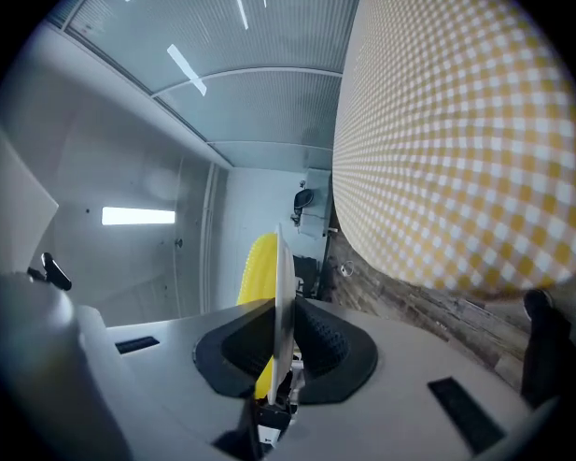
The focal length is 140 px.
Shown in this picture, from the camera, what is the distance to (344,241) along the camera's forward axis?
225.4cm

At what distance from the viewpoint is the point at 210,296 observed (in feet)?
10.61

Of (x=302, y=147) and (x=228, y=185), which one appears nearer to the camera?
(x=302, y=147)

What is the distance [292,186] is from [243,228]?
4.726ft

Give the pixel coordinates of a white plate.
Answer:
(281, 298)

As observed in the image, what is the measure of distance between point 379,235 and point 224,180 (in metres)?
3.48

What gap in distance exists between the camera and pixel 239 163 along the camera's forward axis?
103.54 inches

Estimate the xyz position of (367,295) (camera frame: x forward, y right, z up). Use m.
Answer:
(1.293, 0.833, -0.688)

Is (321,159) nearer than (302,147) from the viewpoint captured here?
No

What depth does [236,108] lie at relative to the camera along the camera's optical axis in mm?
1077

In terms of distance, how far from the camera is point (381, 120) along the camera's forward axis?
0.717ft

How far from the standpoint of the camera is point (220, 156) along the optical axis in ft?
7.49

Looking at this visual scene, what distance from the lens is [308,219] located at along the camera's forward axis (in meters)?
2.52

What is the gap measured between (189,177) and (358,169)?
3345 mm

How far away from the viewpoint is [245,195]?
3039 millimetres

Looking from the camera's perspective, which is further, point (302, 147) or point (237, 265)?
point (237, 265)

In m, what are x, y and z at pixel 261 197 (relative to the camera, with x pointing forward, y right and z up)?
(2.999, -0.570, 0.713)

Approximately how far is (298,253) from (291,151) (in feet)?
6.60
